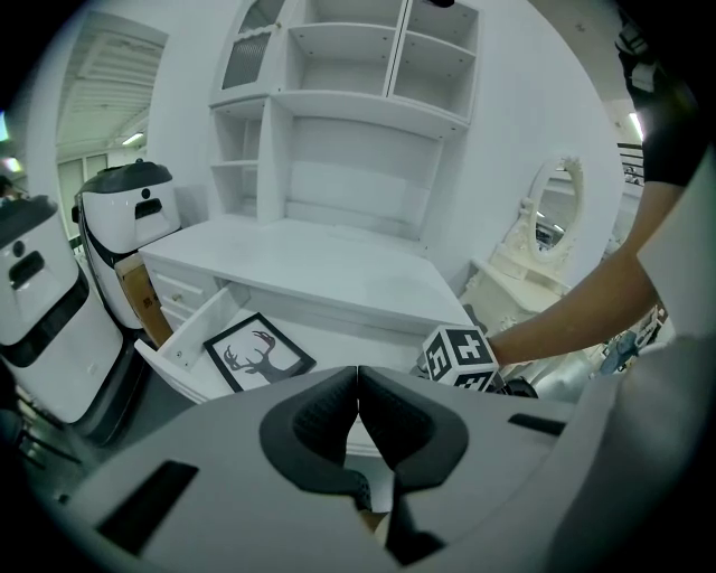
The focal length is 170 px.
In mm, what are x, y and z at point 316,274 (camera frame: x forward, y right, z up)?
(406, -100, 19)

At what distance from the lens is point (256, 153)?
70.9cm

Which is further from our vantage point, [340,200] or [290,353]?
[340,200]

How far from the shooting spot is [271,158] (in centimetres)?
58.3

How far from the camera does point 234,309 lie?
39.8 centimetres

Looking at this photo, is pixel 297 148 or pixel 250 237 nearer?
pixel 250 237

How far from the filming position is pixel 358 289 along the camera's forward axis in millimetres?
388

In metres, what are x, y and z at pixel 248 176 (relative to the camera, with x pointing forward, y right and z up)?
(0.759, -0.602, 0.592)

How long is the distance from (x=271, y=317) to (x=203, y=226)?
577 mm

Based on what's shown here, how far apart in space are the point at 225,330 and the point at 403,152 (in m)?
0.973

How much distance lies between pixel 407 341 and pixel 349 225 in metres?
0.653

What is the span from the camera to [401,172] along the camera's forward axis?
730 millimetres

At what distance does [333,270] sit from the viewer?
0.445 m

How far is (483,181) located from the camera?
700 millimetres

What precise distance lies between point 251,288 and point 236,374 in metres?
0.265

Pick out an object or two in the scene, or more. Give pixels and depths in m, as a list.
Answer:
- white desk (326, 263): 0.469 m

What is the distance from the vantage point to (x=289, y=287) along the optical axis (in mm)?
343

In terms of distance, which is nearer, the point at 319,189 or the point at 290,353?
the point at 290,353
